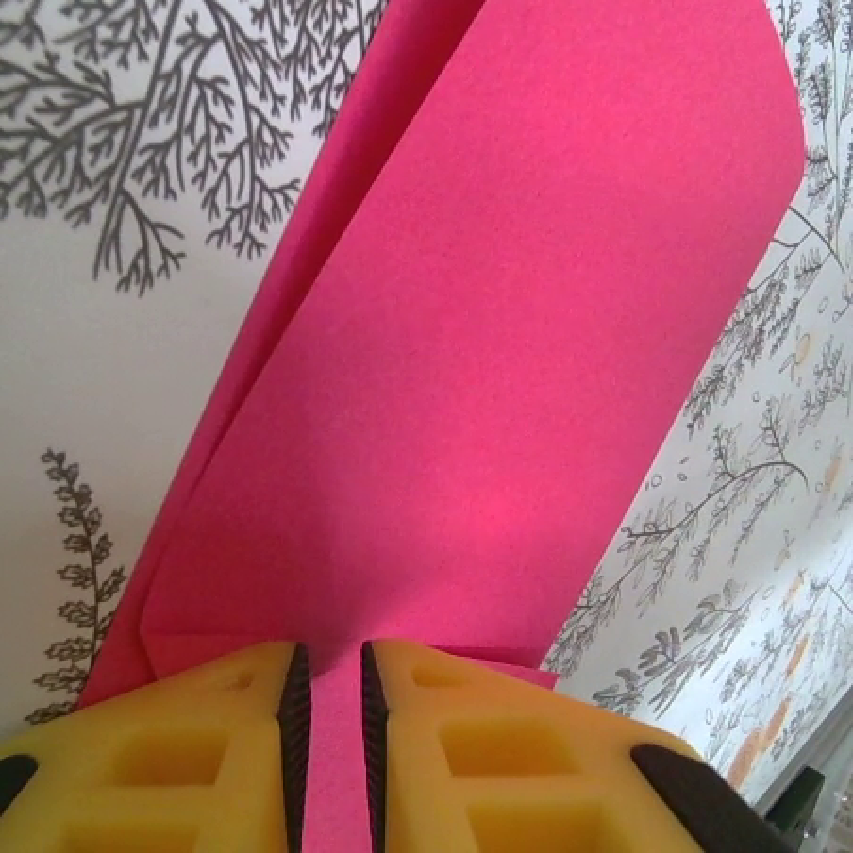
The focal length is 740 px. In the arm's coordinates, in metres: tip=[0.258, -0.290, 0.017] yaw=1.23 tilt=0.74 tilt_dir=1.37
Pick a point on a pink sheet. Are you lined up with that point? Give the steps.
Pink sheet: at (419, 470)
Going straight down, the gripper lands at: (316, 657)
Offset right in the picture ≈ 0.018 m
Offset up in the picture ≈ 0.021 m
Picture right, in the arm's axes = (cos(yaw), sin(yaw)) = (cos(1.23), sin(1.23)) = (0.334, 0.942)
Picture up, in the arm's axes = (-sin(yaw), cos(yaw)) = (-0.942, 0.334)
Move = offset right * picture right + offset up * picture up = 0.018 * (0.334, 0.942) + 0.021 * (-0.942, 0.334) = (-0.014, 0.024) m
New position = tip + move = (0.258, -0.290) + (-0.014, 0.024) = (0.244, -0.266) m
Length of the move = sqrt((-0.014)^2 + 0.024^2) = 0.028 m
Lined up (within 0.02 m)? 0.028 >= 0.02, so no
